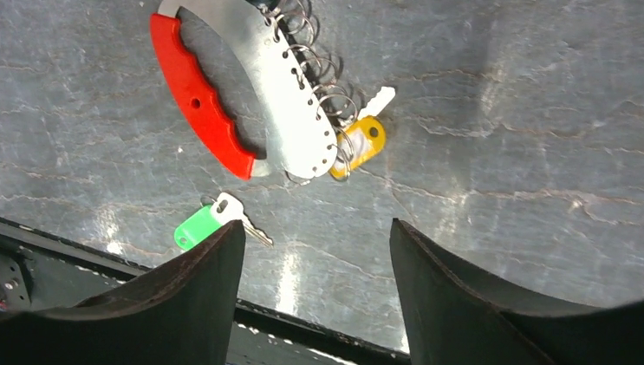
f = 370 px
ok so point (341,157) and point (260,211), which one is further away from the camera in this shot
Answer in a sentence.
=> In terms of distance to the camera, between point (341,157) and point (260,211) the larger belongs to point (260,211).
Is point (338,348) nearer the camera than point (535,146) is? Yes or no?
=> No
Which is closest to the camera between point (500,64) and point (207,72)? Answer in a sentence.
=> Of point (500,64) and point (207,72), the shallower in depth is point (500,64).
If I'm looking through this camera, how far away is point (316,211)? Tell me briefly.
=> Looking through the camera, point (316,211) is about 10.1 inches away.
